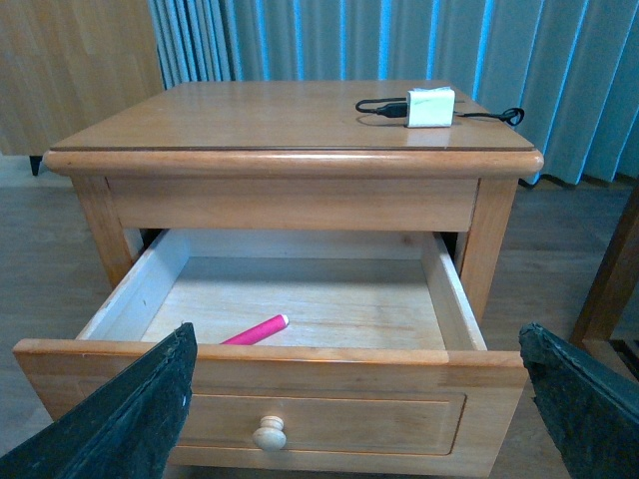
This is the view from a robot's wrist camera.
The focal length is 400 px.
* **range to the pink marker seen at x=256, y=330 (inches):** 17.0
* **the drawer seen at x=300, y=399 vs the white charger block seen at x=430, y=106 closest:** drawer
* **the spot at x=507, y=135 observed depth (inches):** 15.8
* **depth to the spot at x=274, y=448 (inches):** 11.9
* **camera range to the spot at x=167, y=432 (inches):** 3.4
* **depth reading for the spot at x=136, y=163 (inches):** 15.0
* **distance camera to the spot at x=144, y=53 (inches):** 55.2
